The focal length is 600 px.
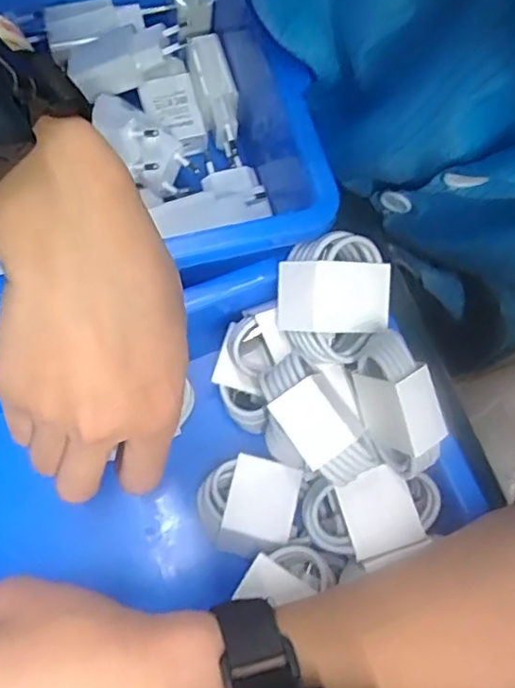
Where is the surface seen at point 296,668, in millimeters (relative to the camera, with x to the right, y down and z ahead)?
(14, 116, 222)

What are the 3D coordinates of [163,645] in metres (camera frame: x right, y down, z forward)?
(-0.035, 0.112, 0.227)

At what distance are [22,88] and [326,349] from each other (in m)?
0.182

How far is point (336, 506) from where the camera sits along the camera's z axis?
31.3cm

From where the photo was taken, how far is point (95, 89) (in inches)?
14.73

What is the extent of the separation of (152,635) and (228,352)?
0.147 meters

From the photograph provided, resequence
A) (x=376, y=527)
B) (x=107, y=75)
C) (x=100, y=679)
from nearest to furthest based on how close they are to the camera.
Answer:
1. (x=100, y=679)
2. (x=376, y=527)
3. (x=107, y=75)

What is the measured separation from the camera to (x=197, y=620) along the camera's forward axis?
0.236 m

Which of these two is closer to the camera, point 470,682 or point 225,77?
point 470,682

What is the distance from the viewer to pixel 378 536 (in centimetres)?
29.8

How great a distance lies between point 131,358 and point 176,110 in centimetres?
21.7

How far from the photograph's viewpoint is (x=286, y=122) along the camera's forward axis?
376 mm

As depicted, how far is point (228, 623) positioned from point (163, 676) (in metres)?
0.029

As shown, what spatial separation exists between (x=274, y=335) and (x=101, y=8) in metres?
0.262

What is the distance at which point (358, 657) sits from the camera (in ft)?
0.754

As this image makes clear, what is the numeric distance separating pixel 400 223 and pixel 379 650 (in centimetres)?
25.4

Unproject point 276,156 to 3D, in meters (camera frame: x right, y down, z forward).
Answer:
(0.012, -0.121, 0.383)

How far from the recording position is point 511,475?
0.749m

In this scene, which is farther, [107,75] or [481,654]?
[107,75]

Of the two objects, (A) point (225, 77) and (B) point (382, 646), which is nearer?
(B) point (382, 646)

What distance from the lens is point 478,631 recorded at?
0.231m

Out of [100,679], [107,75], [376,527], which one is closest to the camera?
[100,679]

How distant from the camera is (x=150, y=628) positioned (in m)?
0.233
